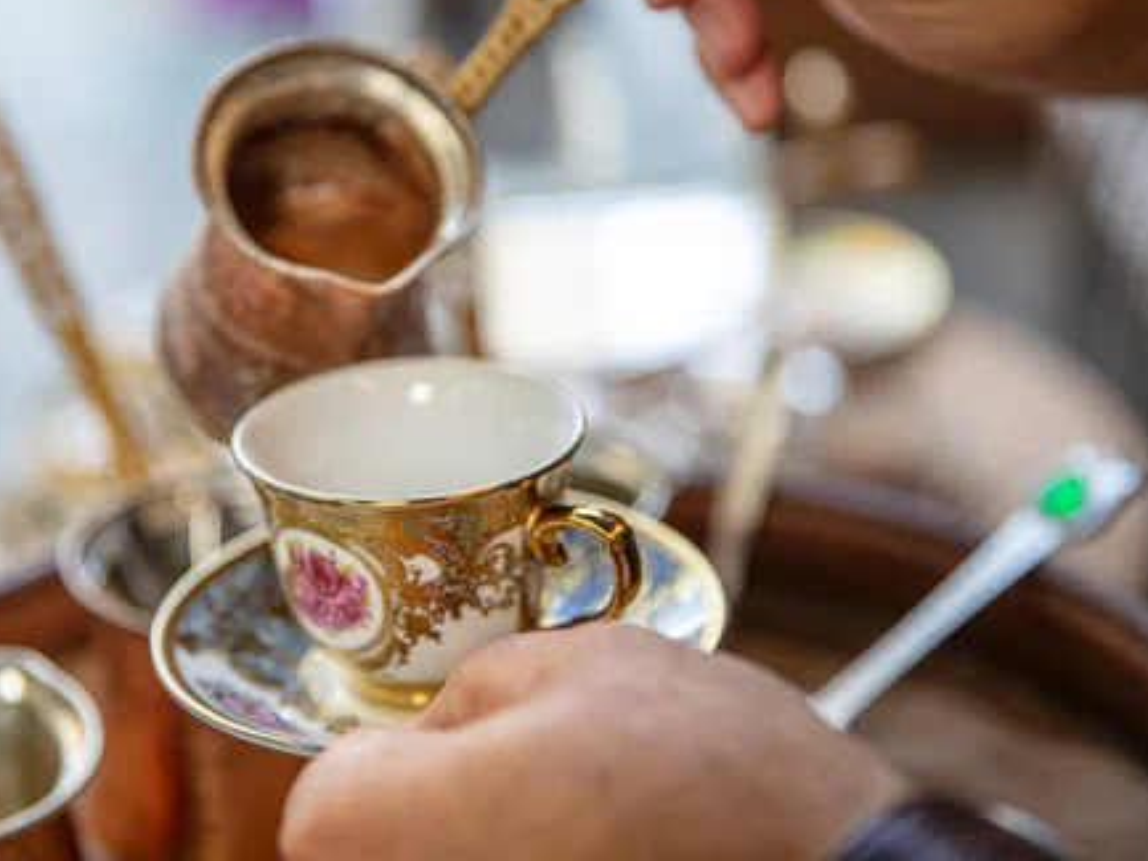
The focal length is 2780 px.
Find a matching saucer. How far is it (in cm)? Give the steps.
Location: (306, 690)
Edges: (157, 668), (714, 578)
Size in the image = √((714 - 157)² + (668 - 578)²) = 564 px
Real size ≈ 11.1 cm
Depth = focal length · real size / size in the image = 2780 · 11.1 / 564 = 54.7 cm
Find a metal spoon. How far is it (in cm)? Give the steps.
Location: (987, 576)
Edges: (820, 716), (1125, 459)
Size in the image = √((1125 - 820)² + (716 - 459)²) = 399 px
Real size ≈ 9.4 cm
Depth = focal length · real size / size in the image = 2780 · 9.4 / 399 = 65.5 cm
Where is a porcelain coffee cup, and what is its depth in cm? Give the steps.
Location: (417, 512)
Edges: (263, 502), (629, 528)
Size in the image = √((629 - 263)² + (528 - 502)²) = 367 px
Real size ≈ 7.0 cm
Depth = focal length · real size / size in the image = 2780 · 7.0 / 367 = 53.0 cm
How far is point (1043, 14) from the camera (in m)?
0.672
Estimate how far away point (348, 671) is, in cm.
54.3
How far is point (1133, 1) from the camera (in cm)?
68.8
